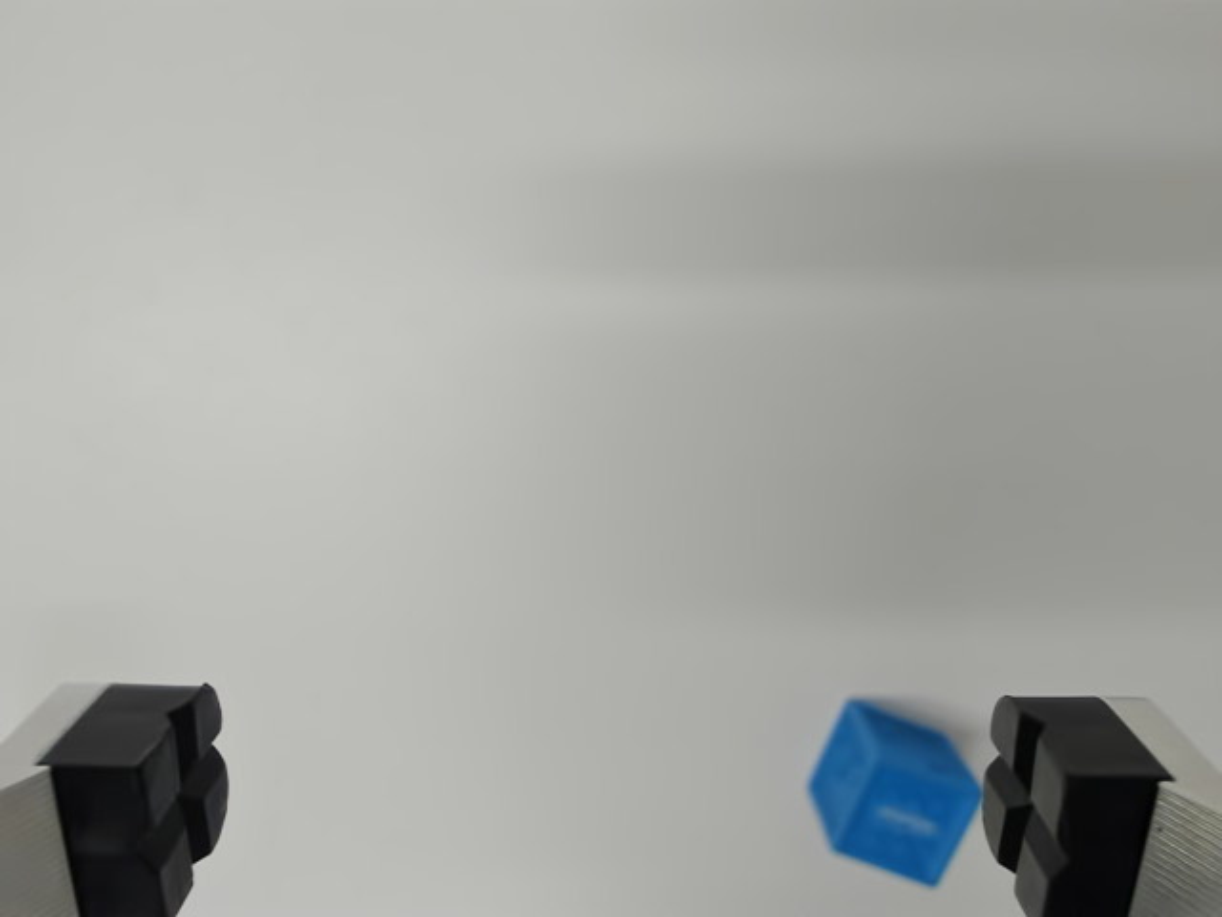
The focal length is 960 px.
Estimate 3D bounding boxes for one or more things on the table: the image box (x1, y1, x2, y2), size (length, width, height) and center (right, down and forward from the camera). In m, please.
1. blue cube: [810, 701, 981, 886]; [0.059, 0.058, 0.051]; [0.132, 0.153, 0.460] m

